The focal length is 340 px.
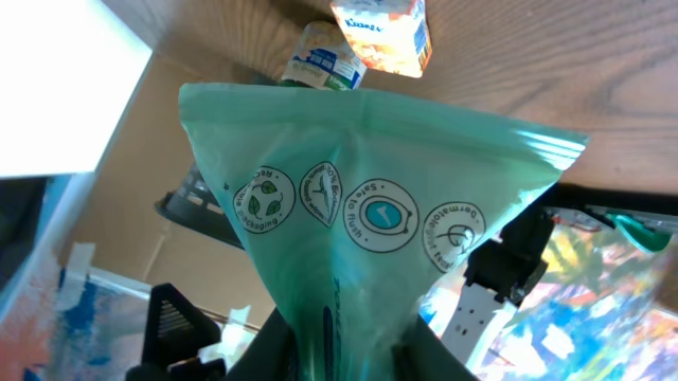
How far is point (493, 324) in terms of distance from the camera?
468 millimetres

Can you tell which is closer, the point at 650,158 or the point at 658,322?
the point at 650,158

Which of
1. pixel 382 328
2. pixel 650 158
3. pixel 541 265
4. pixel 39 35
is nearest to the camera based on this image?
pixel 382 328

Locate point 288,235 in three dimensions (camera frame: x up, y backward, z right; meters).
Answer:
(-0.010, -0.074, -0.010)

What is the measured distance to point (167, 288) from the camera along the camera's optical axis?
0.29m

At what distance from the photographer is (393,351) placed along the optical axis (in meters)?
0.07

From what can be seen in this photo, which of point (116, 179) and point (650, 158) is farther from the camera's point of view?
point (116, 179)

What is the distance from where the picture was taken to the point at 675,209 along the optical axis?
326mm

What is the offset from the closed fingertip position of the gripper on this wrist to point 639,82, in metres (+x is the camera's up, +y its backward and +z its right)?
(0.097, -0.101, 0.175)

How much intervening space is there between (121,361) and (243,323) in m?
0.34

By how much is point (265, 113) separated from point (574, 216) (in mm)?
484

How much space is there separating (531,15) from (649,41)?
2.19 inches

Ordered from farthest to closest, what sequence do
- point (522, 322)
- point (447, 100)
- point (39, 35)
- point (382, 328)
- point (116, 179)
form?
point (522, 322), point (116, 179), point (39, 35), point (447, 100), point (382, 328)

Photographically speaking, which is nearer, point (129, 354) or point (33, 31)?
point (33, 31)

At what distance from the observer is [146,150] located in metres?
0.92

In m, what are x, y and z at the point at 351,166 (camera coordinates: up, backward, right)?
(0.005, -0.073, 0.003)

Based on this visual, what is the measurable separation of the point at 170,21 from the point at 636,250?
1700 millimetres

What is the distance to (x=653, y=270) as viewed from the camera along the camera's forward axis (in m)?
1.34

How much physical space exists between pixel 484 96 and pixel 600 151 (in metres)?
0.11

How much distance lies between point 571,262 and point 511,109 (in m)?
1.26

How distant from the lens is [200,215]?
21.40 inches

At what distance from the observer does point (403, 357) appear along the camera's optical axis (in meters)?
0.06

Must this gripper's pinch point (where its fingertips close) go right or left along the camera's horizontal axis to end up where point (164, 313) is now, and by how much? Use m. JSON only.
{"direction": "left", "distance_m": 0.145}

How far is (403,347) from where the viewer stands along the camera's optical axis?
6.4 centimetres

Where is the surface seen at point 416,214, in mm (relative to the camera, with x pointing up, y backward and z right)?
(-5, -70, 16)

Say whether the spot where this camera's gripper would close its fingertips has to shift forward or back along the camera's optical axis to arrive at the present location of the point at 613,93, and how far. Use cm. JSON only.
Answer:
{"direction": "forward", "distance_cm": 12.1}

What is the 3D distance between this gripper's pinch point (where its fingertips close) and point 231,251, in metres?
0.95
